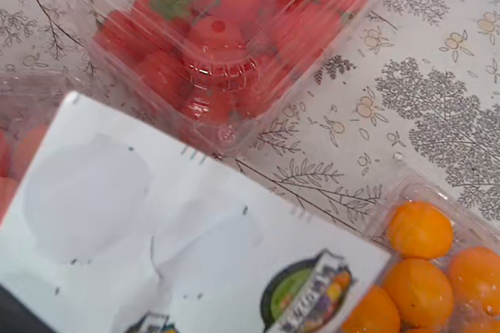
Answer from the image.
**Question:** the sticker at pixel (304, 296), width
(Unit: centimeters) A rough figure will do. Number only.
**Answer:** 2

